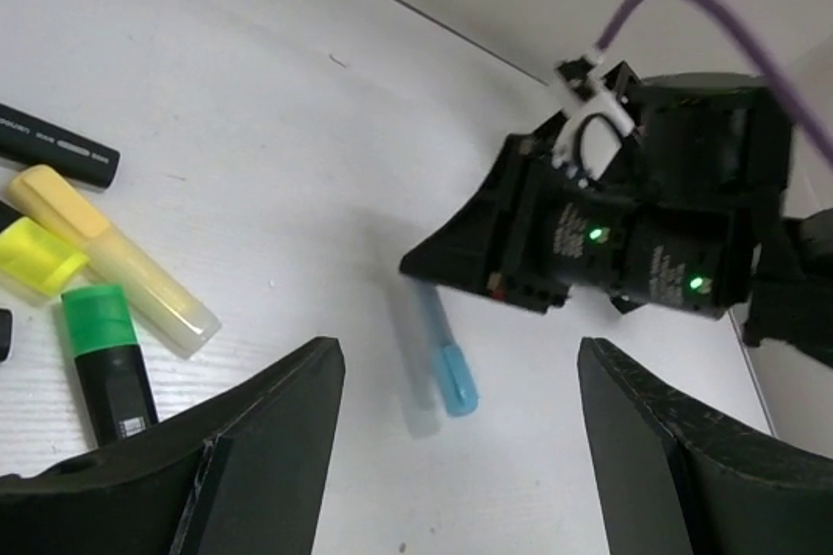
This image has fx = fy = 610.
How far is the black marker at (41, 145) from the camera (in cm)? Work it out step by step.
Physical size ≈ 2.2 cm
Edges: (34, 165), (51, 124)
Size in pixels = √((51 − 34)² + (165 − 124)²) = 44 px
Distance from the camera = focal length × physical size / size in pixels = 610 × 2.2 / 44 = 30.5 cm
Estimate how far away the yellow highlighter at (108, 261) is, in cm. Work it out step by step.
Physical size ≈ 2.2 cm
Edges: (97, 275), (128, 240)
Size in pixels = √((128 − 97)² + (275 − 240)²) = 47 px
Distance from the camera = focal length × physical size / size in pixels = 610 × 2.2 / 47 = 28.6 cm
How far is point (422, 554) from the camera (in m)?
0.359
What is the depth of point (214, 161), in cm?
37.6
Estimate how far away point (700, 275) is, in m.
0.302
